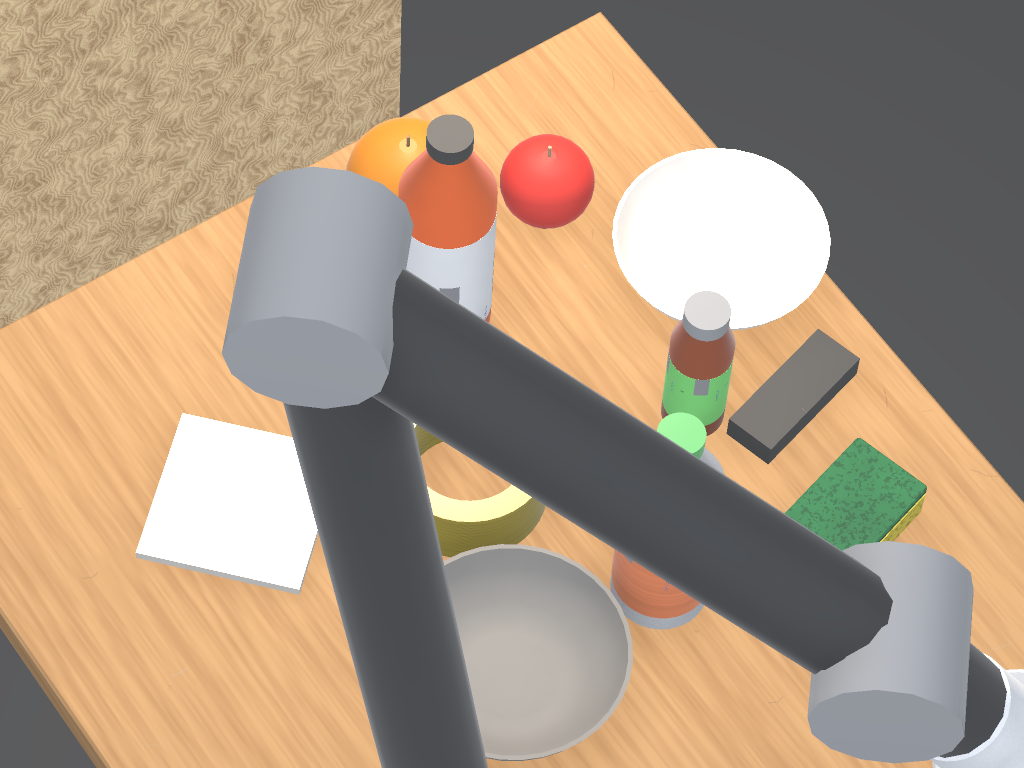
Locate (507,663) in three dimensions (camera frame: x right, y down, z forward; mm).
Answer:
(-3, 177, 2322)

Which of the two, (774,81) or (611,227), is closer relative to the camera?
(611,227)

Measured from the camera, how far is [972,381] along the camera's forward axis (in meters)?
3.252

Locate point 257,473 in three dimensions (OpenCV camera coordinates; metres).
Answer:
(-0.166, 0.058, 2.386)

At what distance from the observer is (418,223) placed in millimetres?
2333

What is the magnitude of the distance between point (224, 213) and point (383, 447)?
3.062ft

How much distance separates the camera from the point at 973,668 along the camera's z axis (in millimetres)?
1644

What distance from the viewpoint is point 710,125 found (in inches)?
133.47

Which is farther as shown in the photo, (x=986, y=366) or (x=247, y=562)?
(x=986, y=366)

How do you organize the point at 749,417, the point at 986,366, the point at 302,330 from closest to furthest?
1. the point at 302,330
2. the point at 749,417
3. the point at 986,366

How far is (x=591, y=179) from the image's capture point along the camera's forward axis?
247.7 centimetres

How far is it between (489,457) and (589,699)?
0.778 meters

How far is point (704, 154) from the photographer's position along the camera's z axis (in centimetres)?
249.6

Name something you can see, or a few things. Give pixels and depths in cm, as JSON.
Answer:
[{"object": "bottle", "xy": [452, 215], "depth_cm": 232.3}]

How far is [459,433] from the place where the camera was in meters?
1.535

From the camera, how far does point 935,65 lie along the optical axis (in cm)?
343.7

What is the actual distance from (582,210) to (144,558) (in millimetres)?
387

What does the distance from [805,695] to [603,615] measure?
138 mm
